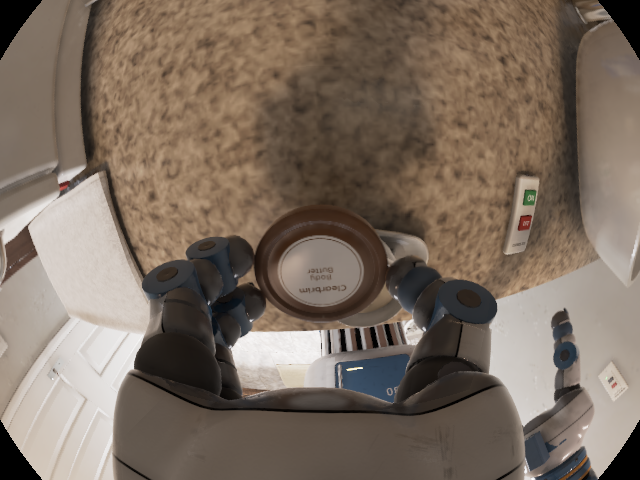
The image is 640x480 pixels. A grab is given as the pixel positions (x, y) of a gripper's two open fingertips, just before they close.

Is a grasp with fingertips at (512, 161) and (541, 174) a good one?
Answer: No

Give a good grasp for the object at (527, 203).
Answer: [[501, 215], [531, 229]]

